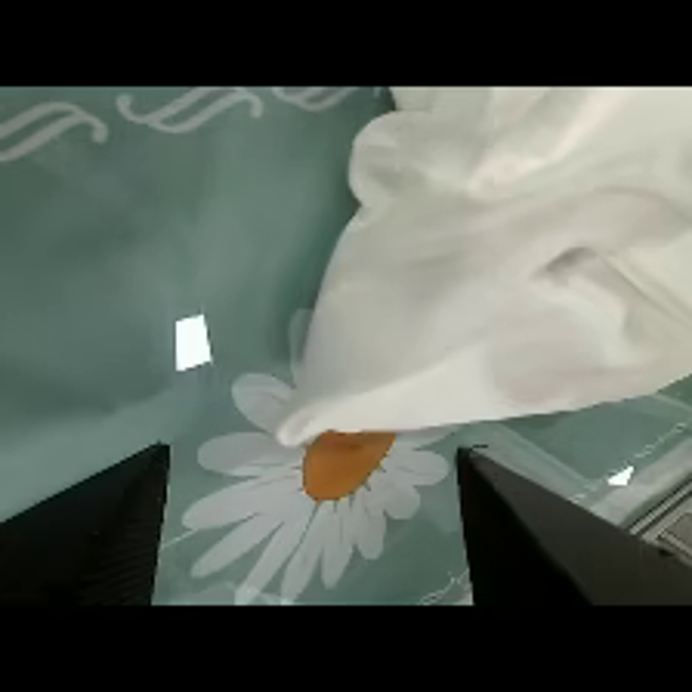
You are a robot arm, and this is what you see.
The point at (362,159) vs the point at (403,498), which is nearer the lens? point at (362,159)
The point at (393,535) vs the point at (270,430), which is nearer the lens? point at (270,430)
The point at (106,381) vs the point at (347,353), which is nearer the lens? point at (106,381)
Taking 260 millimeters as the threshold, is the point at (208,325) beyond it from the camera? no
